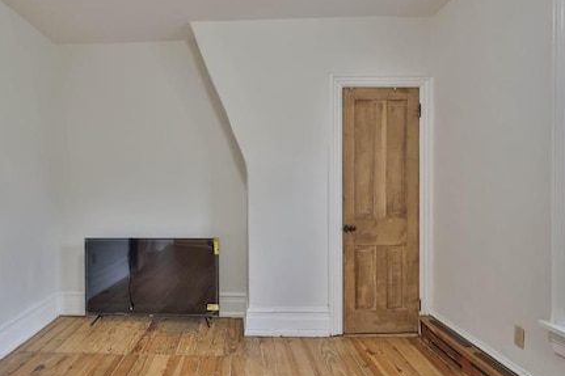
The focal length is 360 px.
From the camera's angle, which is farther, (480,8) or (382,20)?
(382,20)

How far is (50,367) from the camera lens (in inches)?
86.1

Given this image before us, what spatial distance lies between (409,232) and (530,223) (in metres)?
1.02

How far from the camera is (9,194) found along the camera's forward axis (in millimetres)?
2396

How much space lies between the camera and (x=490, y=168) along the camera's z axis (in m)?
2.39

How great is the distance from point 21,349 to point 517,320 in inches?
126

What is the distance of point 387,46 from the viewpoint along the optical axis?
302 centimetres

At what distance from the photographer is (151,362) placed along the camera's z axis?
2.35 m

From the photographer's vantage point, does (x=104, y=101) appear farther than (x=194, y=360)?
Yes

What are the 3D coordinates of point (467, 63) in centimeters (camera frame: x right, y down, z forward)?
(120, -83, 262)

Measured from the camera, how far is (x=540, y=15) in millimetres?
2016

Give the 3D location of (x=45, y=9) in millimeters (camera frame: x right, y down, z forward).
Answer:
(-1751, -1317, 2436)

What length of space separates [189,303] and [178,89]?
1.92 meters

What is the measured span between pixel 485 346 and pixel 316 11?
253cm

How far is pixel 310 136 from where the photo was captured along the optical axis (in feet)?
9.72

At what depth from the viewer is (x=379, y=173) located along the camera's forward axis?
120 inches

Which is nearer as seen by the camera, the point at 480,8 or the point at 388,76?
the point at 480,8

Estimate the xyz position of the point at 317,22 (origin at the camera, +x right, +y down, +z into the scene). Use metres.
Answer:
(0.26, -1.31, 2.93)

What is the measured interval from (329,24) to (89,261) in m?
2.85

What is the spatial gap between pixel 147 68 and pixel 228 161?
1.14m

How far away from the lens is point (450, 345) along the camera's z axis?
260cm
